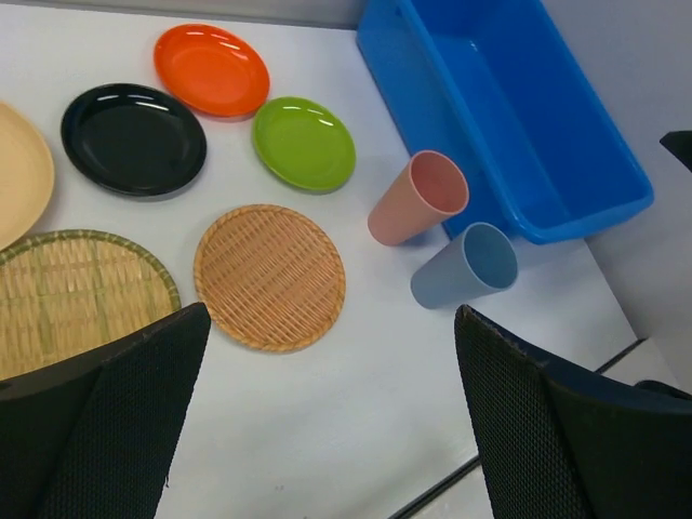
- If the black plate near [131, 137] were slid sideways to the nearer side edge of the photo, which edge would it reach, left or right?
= left
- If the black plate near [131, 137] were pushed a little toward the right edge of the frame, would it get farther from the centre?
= no
